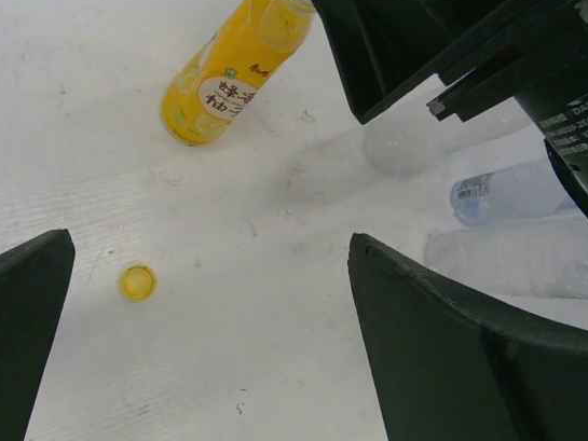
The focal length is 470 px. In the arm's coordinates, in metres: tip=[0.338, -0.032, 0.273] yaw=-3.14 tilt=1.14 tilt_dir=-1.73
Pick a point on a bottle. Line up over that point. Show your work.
Bottle: at (543, 258)
Spot straight below the gripper: (118, 274)
Error right in the picture ≈ 0.319 m
Error up in the picture ≈ 0.014 m
Picture right, in the arm's axes = (cos(yaw), sin(yaw)) = (cos(-3.14), sin(-3.14)) = (-1.000, -0.002)
Picture up, in the arm's axes = (-sin(yaw), cos(yaw)) = (0.002, -1.000)
Move = error right × picture right + error up × picture up = 0.319 × (-1.000, -0.002) + 0.014 × (0.002, -1.000) = (-0.319, -0.015) m
Goal = tip + move = (0.338, -0.032) + (-0.319, -0.015) = (0.019, -0.047) m
Length of the move = √((-0.319)² + (-0.015)²) = 0.319 m
Lined up to begin with (within 0.02 m)? 0.319 ≥ 0.02, so no
